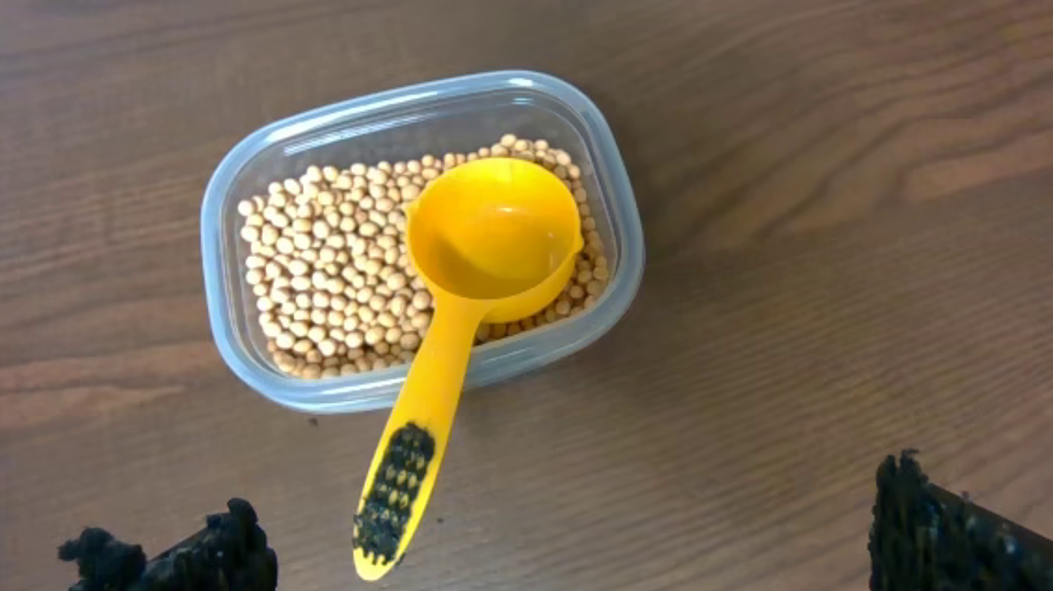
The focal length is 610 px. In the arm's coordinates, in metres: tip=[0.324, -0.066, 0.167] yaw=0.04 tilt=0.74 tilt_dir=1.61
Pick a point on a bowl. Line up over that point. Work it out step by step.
Bowl: pixel (441, 118)
Where the gripper would land: (549, 537)
Error right in the image ≈ -0.046 m
Error up in the image ≈ 0.163 m
Image right, in the arm's axes = (cos(yaw), sin(yaw)) = (cos(0.04), sin(0.04)) = (0.999, 0.040)
Image up, in the arm's axes = (-sin(yaw), cos(yaw)) = (-0.040, 0.999)
Move = error right × image right + error up × image up = -0.046 × (0.999, 0.040) + 0.163 × (-0.040, 0.999) = (-0.052, 0.161) m
New position = tip + move = (0.324, -0.066) + (-0.052, 0.161) = (0.272, 0.095) m
Length of the move = √((-0.052)² + 0.161²) = 0.169 m
Already lined up (within 0.02 m)? 0.169 ≥ 0.02, so no
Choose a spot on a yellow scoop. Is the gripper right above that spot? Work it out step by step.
Yellow scoop: pixel (492, 216)
Where the gripper would land: (549, 537)
Error right in the image ≈ -0.025 m
Error up in the image ≈ 0.125 m
Image right, in the arm's axes = (cos(yaw), sin(yaw)) = (cos(0.04), sin(0.04)) = (0.999, 0.040)
Image up, in the arm's axes = (-sin(yaw), cos(yaw)) = (-0.040, 0.999)
Move = error right × image right + error up × image up = -0.025 × (0.999, 0.040) + 0.125 × (-0.040, 0.999) = (-0.030, 0.124) m
New position = tip + move = (0.324, -0.066) + (-0.030, 0.124) = (0.294, 0.058) m
Length of the move = √((-0.030)² + 0.124²) = 0.128 m
Lined up (within 0.02 m)? 0.128 ≥ 0.02, so no
